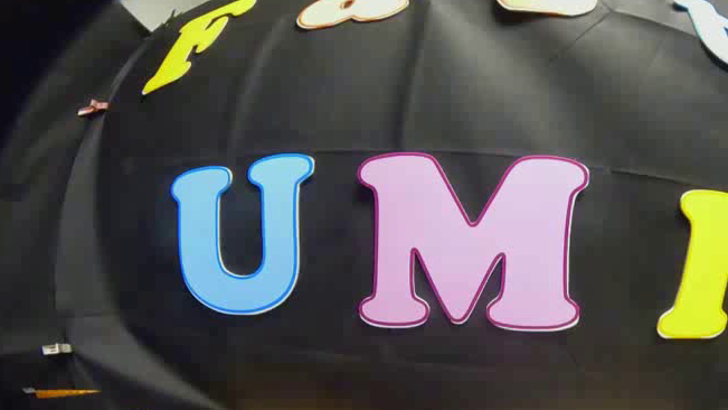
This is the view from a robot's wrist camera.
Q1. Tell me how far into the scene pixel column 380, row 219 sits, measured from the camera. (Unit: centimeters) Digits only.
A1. 56.9

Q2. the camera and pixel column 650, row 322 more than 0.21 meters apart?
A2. yes

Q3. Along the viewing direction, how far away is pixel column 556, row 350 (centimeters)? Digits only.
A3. 46.7

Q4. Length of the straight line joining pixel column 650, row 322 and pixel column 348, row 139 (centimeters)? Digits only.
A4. 62.6

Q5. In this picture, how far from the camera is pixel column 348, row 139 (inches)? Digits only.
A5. 24.1

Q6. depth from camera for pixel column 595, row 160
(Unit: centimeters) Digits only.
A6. 49.2

